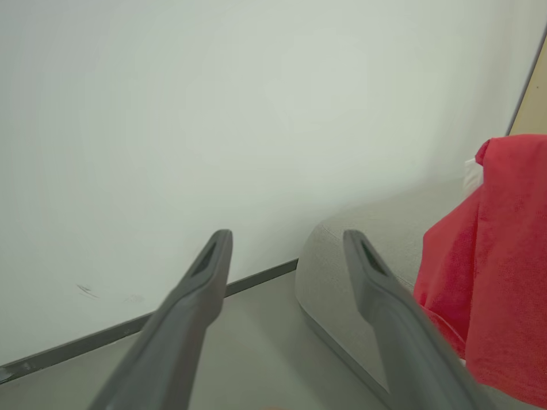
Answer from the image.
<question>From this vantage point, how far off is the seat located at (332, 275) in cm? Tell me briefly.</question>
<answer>Seen from the camera, the seat located at (332, 275) lies at a depth of 60.6cm.</answer>
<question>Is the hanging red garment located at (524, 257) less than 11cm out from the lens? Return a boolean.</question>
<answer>False</answer>
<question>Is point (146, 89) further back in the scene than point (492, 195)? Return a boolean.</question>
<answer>True</answer>
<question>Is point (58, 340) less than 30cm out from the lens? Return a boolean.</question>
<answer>False</answer>
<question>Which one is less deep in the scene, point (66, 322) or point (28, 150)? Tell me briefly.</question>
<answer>Of point (66, 322) and point (28, 150), the camera is closer to point (28, 150).</answer>
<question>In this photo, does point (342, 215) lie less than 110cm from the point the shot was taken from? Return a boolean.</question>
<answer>True</answer>
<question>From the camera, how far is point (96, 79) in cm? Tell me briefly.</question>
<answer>From the viewpoint of this photo, point (96, 79) is 54.6cm away.</answer>
